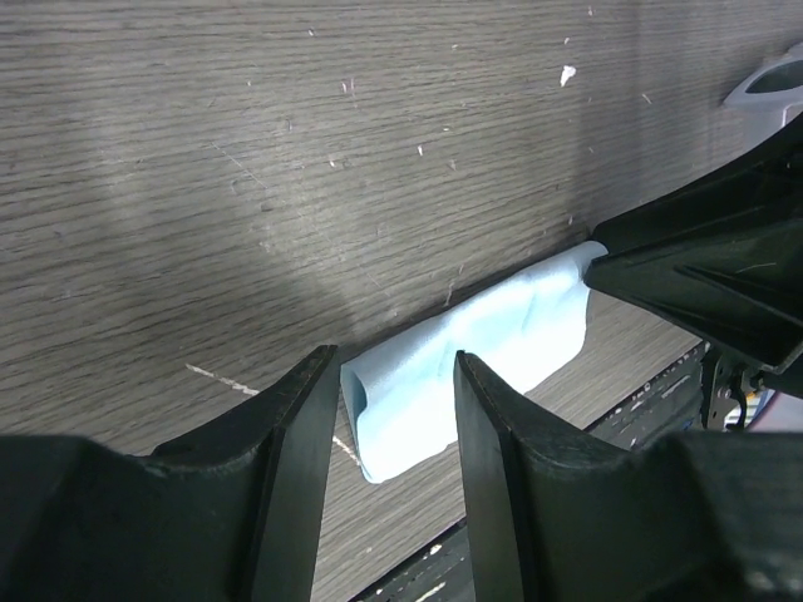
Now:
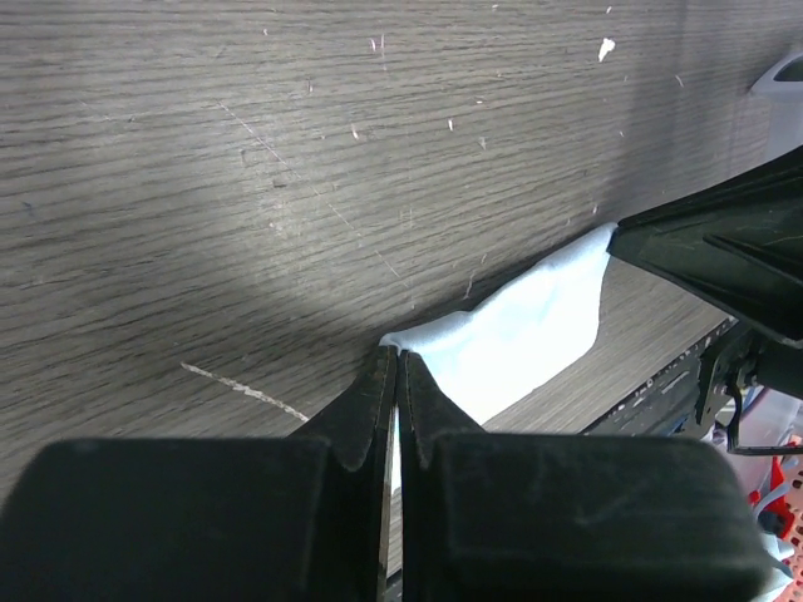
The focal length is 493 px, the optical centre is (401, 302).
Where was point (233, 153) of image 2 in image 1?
[226, 184]
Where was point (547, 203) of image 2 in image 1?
[521, 216]
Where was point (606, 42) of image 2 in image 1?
[567, 68]
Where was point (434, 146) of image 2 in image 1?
[406, 169]
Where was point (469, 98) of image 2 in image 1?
[436, 126]
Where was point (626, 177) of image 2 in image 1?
[600, 189]
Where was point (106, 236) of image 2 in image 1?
[120, 257]
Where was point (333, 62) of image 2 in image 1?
[309, 103]
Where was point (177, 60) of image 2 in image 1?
[176, 111]
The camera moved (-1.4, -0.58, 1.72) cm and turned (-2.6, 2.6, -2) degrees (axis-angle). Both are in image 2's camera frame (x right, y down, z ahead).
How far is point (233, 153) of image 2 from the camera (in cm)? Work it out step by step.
Same point in image 1: (226, 184)
Lens distortion: small
Without the rotation = (226, 184) rotated by (2.6, -2.6, 2) degrees = (203, 151)
Shift in x = 203 - 233 = -30 px
Pixels from centre = 203 - 401 = -198 px
Depth = (focal length × move right - pixels from centre × move ahead) / shift = (493 × (-1.4) - (-198) × 1.72) / (-30) = (-690.2 - (-340.56)) / (-30) = -349.64 / (-30) = 11.7 cm
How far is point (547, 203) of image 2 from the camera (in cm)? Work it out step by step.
Same point in image 1: (521, 216)
Lens distortion: small
Without the rotation = (521, 216) rotated by (2.6, -2.6, 2) degrees = (502, 198)
Shift in x = 502 - 547 = -45 px
Pixels from centre = 502 - 401 = 101 px
Depth = (focal length × move right - pixels from centre × move ahead) / shift = (493 × (-1.4) - 101 × 1.72) / (-45) = (-690.2 - 173.72) / (-45) = -863.92 / (-45) = 19.2 cm
